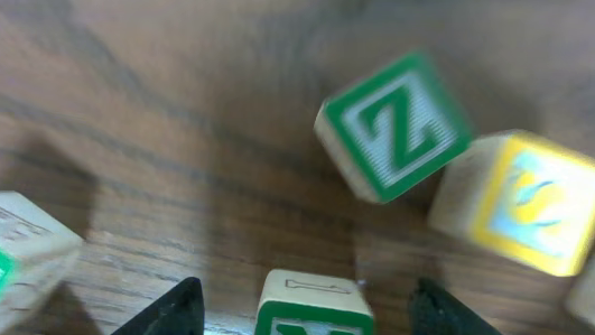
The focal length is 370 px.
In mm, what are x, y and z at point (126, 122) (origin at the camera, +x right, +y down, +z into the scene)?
(-57, -15, 122)

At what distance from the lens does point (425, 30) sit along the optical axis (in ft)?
0.408

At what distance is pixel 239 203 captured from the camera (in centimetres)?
12.2

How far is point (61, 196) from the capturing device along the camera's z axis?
0.397ft

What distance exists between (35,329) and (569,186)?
0.546 feet

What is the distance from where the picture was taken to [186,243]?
0.121m

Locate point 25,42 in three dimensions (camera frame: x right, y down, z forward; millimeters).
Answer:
(-91, -42, 123)

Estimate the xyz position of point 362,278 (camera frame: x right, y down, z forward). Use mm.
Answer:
(22, 37, 121)

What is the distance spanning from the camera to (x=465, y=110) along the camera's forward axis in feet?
0.405

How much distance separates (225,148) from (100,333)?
74 millimetres

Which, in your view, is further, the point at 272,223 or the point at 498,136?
the point at 272,223

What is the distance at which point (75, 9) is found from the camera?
0.404 ft

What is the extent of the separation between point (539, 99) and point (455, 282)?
7.0 centimetres

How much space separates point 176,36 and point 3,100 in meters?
0.061

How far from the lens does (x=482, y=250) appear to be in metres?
0.122

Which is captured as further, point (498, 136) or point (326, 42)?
point (326, 42)

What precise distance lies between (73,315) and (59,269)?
0.73 inches

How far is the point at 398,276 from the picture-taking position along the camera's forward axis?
0.398 feet

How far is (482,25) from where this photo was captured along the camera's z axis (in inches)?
4.91

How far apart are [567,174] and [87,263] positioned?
0.145 metres
